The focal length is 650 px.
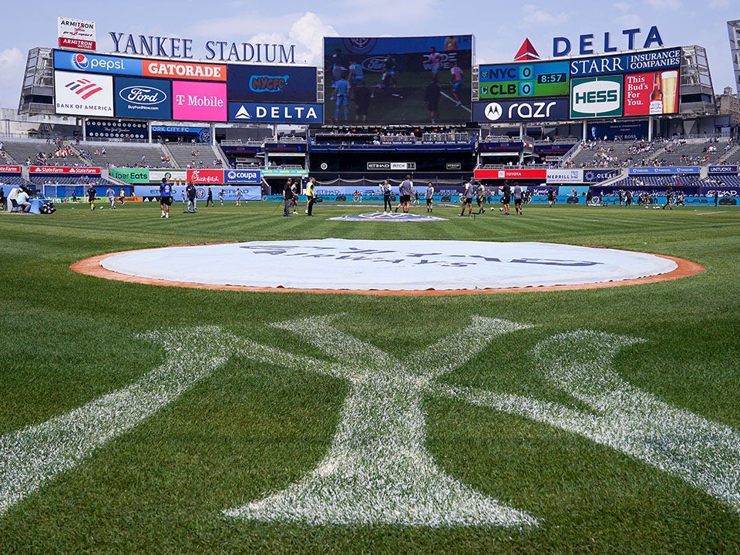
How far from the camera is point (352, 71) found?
74756 millimetres

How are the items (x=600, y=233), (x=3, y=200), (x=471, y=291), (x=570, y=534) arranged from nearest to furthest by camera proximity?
(x=570, y=534) < (x=471, y=291) < (x=600, y=233) < (x=3, y=200)

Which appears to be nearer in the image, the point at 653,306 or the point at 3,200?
the point at 653,306

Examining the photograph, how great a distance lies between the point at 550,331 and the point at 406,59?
72665 mm

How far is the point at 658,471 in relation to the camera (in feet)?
8.84

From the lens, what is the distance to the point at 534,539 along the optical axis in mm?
2234

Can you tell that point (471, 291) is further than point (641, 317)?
Yes

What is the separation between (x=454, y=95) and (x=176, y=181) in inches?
1257

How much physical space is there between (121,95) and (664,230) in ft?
222

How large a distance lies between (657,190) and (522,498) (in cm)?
6271

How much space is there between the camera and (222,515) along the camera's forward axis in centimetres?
238

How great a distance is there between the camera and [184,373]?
4.05 metres

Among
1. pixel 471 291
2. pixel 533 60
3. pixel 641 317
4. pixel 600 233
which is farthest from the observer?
pixel 533 60

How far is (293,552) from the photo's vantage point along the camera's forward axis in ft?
7.16

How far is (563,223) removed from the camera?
2399cm

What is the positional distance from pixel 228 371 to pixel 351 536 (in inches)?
79.1

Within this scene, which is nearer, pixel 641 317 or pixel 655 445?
pixel 655 445

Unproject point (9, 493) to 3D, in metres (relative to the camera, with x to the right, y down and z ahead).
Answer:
(-1.39, 0.84, 2.53)

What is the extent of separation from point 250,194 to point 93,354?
199 feet

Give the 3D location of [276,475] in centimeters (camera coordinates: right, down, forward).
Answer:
(-38, 81, 269)

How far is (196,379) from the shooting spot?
3.93 m

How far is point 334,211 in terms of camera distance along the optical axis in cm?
3398

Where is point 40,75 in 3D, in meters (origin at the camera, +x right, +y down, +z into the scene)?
(-38.02, -23.27, 75.70)
